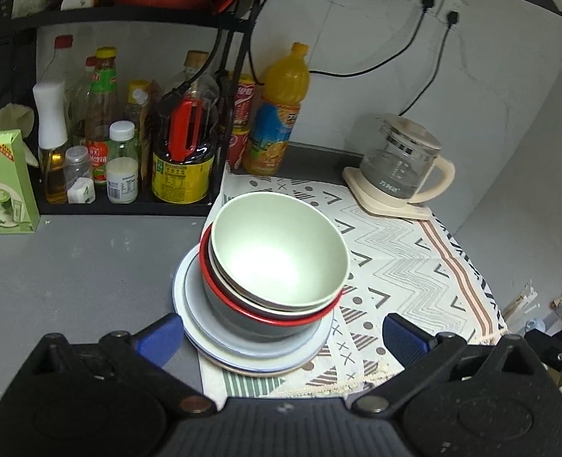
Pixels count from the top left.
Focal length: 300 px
How much farther than the pale green bowl at (277, 253) is the surface at (411, 56) from the camera (mm)? Answer in JSON.
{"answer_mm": 214}

Give me the depth of the surface at (61, 362). Use mm. Answer in JSON.
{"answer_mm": 68}

Estimate the extra distance from the camera to the surface at (494, 328) compared with the desk at (64, 273). Use mm. Answer in JSON.
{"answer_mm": 174}

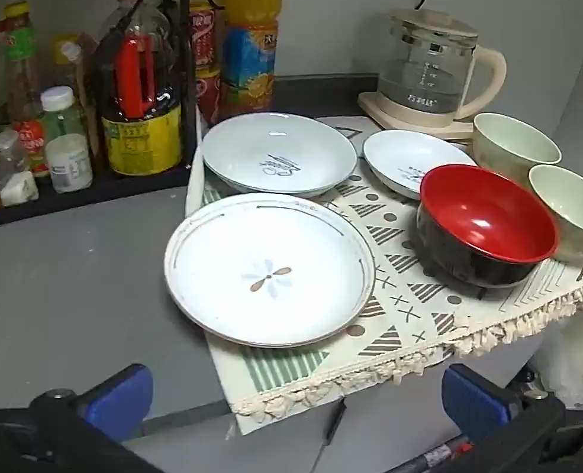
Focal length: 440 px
Give me the depth of the orange juice bottle at (250, 28). Use mm. Answer in JSON.
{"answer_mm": 571}

Estimate the extra distance from the camera to the surface at (328, 433) compared with the grey counter at (38, 294). Use mm. Answer in JSON.
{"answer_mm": 134}

